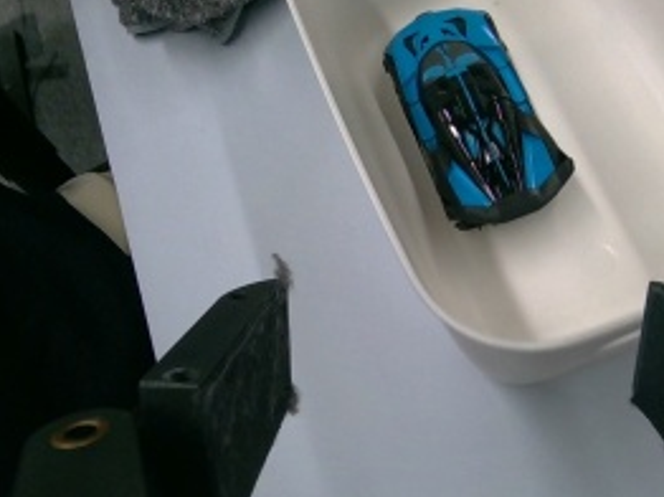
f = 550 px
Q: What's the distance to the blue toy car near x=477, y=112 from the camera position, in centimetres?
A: 29.0 cm, roughly.
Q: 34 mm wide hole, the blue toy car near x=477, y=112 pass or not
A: No.
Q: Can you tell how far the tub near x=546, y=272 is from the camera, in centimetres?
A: 29.9 cm, roughly.
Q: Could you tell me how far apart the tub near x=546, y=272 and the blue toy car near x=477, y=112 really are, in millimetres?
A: About 93 mm apart.
